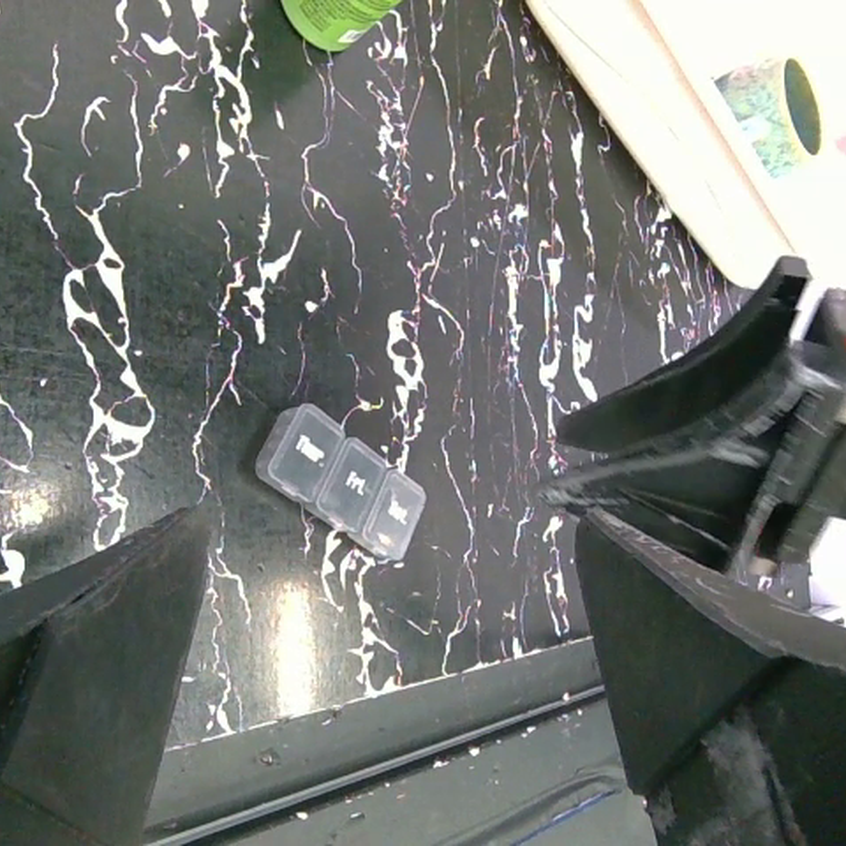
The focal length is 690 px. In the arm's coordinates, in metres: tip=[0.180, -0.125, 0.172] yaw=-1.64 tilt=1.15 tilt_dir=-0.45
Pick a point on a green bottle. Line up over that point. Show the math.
Green bottle: pixel (335, 30)
Where the gripper would land: (126, 519)
Error right in the image ≈ 0.081 m
Error up in the image ≈ 0.248 m
Image right, in the arm's axes = (cos(yaw), sin(yaw)) = (cos(-1.64), sin(-1.64)) = (-0.069, -0.998)
Image up, in the arm's axes = (-sin(yaw), cos(yaw)) = (0.998, -0.069)
Move = error right × image right + error up × image up = 0.081 × (-0.069, -0.998) + 0.248 × (0.998, -0.069) = (0.242, -0.098) m
Goal = tip + move = (0.180, -0.125) + (0.242, -0.098) = (0.422, -0.223) m
Length of the move = √(0.242² + (-0.098)²) = 0.261 m
Lined up already (within 0.02 m)? 0.261 ≥ 0.02, so no
